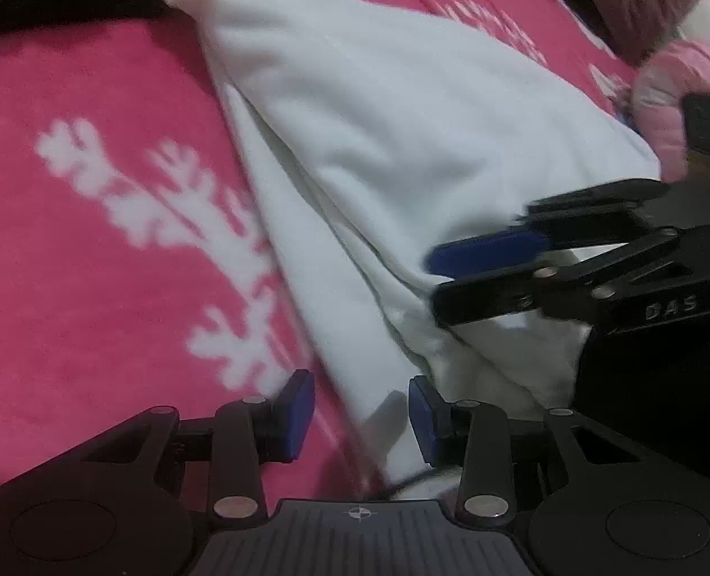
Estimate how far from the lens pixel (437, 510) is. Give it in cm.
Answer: 6.1
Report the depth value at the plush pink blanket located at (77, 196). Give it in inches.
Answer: 4.3
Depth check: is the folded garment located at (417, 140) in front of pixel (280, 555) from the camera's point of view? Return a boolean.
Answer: False
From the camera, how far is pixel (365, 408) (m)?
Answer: 0.144
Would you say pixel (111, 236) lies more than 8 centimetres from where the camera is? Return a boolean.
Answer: True
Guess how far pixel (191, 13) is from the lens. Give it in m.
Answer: 0.142
